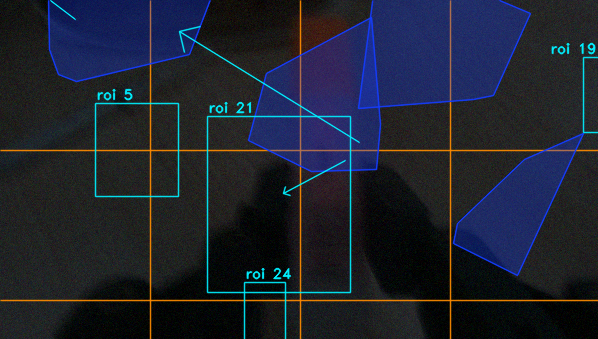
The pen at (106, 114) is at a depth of 17.5 centimeters.
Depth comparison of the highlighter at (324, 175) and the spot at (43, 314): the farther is the spot at (43, 314).
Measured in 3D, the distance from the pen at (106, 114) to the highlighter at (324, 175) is 15.3 centimeters.
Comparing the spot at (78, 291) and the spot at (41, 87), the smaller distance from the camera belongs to the spot at (78, 291).
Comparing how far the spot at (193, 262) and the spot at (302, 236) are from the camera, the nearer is the spot at (302, 236).
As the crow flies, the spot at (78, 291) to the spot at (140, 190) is 5.2 centimeters.
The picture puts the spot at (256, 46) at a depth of 19.3 centimeters.
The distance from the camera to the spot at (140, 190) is 15.8 centimeters.
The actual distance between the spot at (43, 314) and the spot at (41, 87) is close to 14.0 centimeters.
